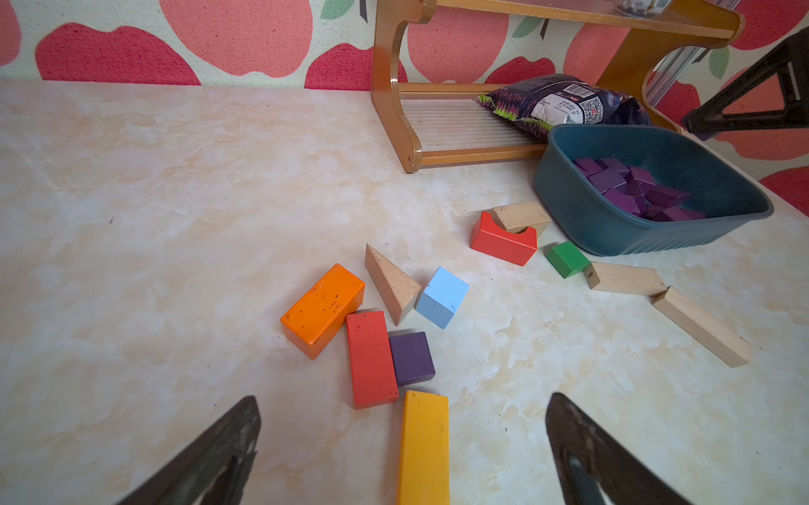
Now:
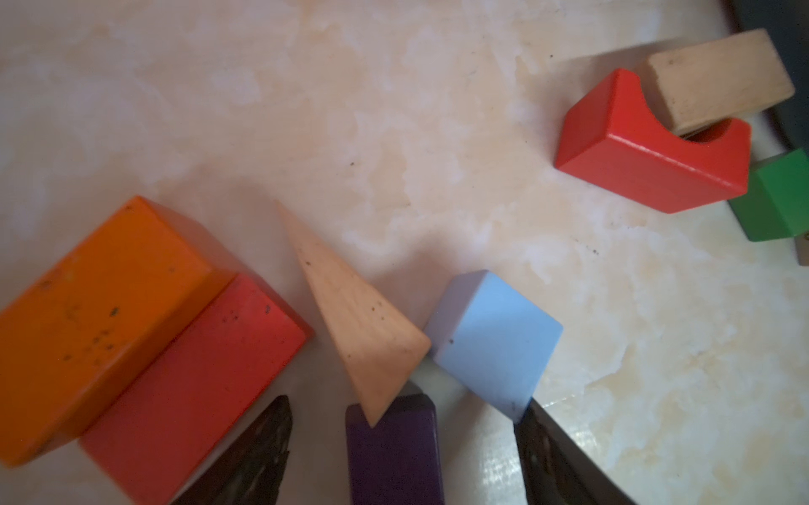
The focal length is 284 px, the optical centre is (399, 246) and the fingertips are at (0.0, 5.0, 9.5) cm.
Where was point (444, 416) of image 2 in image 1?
[430, 337]
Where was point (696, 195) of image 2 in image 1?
[524, 254]
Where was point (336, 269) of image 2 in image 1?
[388, 262]
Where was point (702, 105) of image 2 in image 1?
[514, 222]
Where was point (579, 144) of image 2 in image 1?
[475, 236]
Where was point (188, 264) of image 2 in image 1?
[357, 281]
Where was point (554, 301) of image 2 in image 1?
[475, 297]
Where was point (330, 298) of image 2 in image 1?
[386, 271]
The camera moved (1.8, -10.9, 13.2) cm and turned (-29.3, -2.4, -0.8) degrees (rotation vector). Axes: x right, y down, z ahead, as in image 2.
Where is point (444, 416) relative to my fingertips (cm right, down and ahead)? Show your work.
Same point in image 1: (430, 337)
Lens distortion: small
With the camera's turn undone = (430, 337) rotated by (29.3, 2.4, 0.8) degrees = (441, 189)
Disparity in y = 189 − 416 = -227 px
Pixels from centre = 189 − 246 = -57 px
Depth = (focal length × move down − pixels from centre × move ahead) / disparity = (284 × (-10.9) − (-57) × 13.2) / (-227) = (-3095.6 − (-752.4)) / (-227) = -2343.2 / (-227) = 10.3 cm
Right of the camera ≈ 1.7 cm
Down from the camera ≈ 5.8 cm
From the fingertips = (right, down, depth) − fingertips = (1.7, 5.8, 10.3) − (0.0, 5.0, 9.5) = (1.7, 0.8, 0.8) cm
Would the fingertips close on that exact spot? maybe
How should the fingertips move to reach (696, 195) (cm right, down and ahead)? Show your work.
Same point in image 1: (524, 254)
Lens distortion: small
With the camera's turn undone = (524, 254) rotated by (29.3, 2.4, 0.8) degrees = (557, 98)
Disparity in x = 557 − 696 = -139 px
Pixels from centre = 557 − 399 = 158 px
Depth = (focal length × move right − pixels from centre × move ahead) / disparity = (284 × 1.8 − 158 × 13.2) / (-139) = (511.2 − 2085.6) / (-139) = -1574.4 / (-139) = 11.3 cm
Right of the camera ≈ 11.9 cm
Down from the camera ≈ -1.9 cm
From the fingertips = (right, down, depth) − fingertips = (11.9, -1.9, 11.3) − (0.0, 5.0, 9.5) = (11.9, -6.9, 1.8) cm
Would the fingertips close on that exact spot? no
